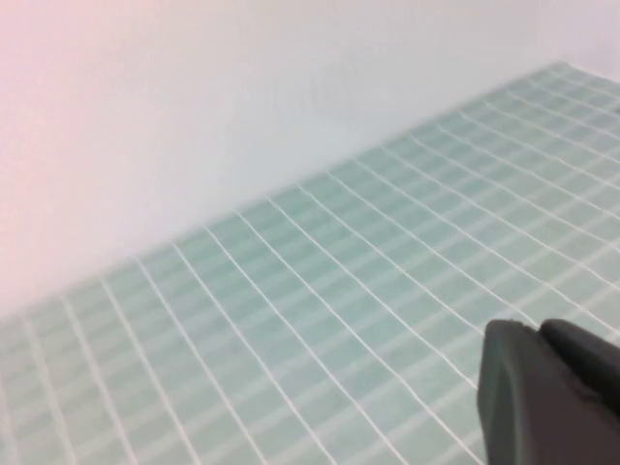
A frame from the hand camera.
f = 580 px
Out of point 356,435 and the white wall near 243,97, which one is the farther away?
(A) point 356,435
(B) the white wall near 243,97
B
Pick the nearer of point 495,308 and point 532,157.
(A) point 532,157
(B) point 495,308
B
What distance separates point 200,146 from the camera?
(A) 1.271 meters
(B) 2.349 meters
(C) 0.372 meters
(D) 0.687 meters
D
